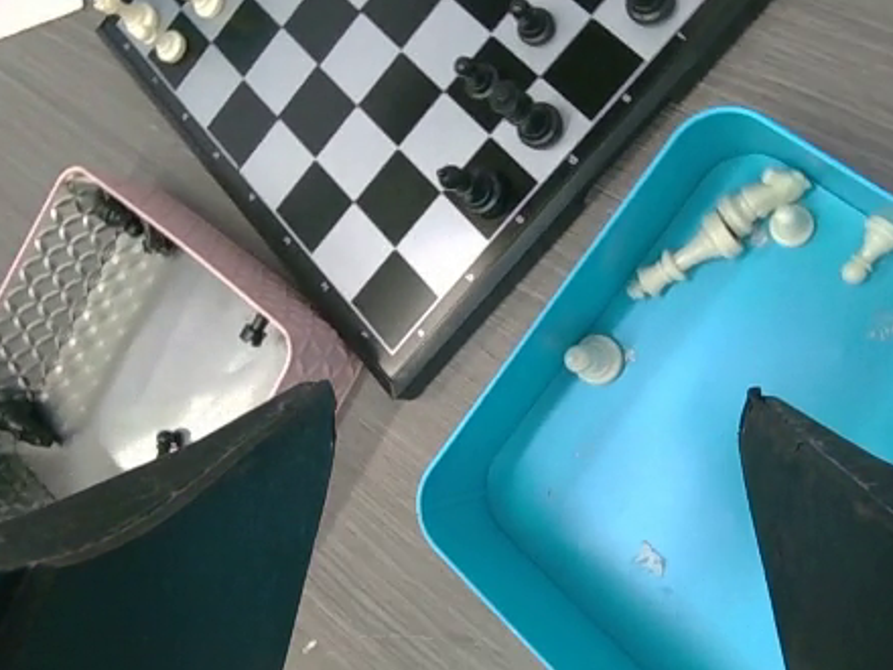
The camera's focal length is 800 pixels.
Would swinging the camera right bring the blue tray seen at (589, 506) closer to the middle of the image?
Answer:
Yes
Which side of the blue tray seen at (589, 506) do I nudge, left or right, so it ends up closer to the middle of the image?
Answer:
Right
